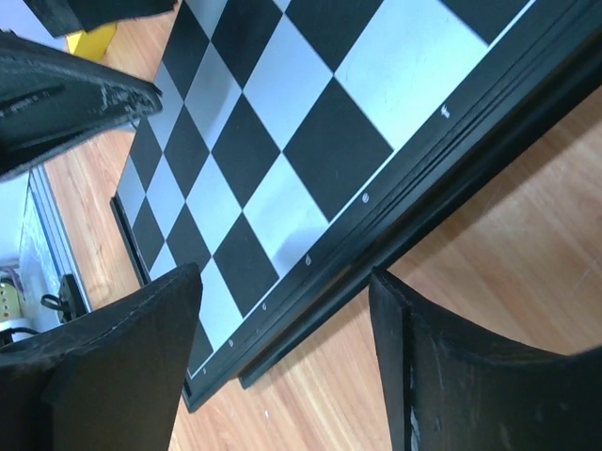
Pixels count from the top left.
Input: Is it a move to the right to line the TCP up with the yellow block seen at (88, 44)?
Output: No
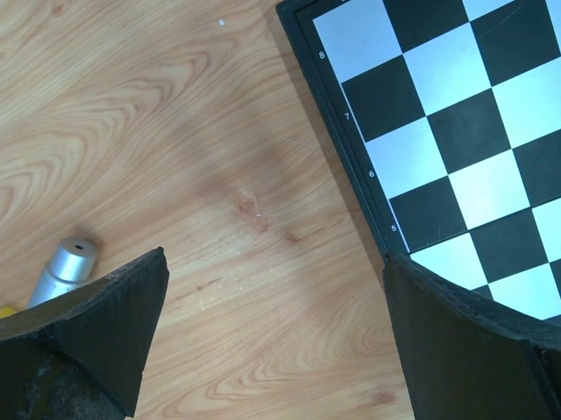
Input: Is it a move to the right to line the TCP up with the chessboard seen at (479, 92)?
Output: Yes
